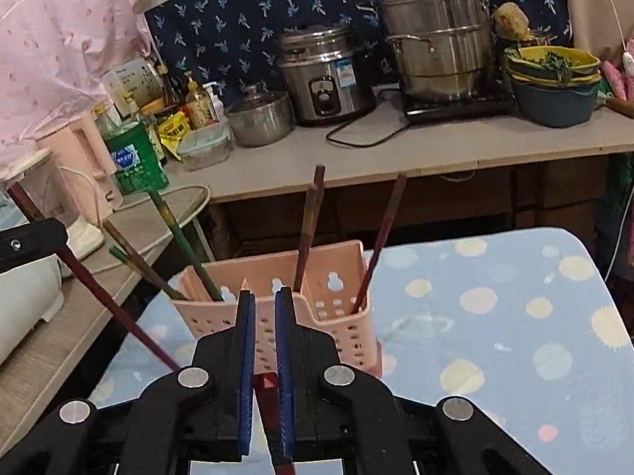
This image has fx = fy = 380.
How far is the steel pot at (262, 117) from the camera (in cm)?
103.1
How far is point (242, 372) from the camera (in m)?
0.08
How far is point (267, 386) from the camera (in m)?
0.11
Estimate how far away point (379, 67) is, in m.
1.15
